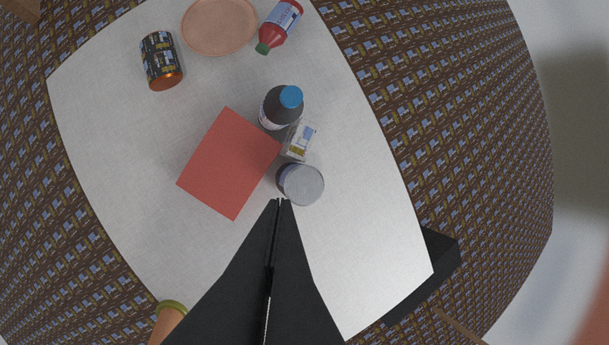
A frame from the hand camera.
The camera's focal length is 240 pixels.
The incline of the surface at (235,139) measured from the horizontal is 0°.
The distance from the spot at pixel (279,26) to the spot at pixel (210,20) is 16.8 cm.
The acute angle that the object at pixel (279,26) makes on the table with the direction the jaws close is 64°.
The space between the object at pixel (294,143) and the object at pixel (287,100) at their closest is 1.0 cm.
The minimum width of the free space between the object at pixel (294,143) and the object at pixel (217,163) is 0.5 cm.
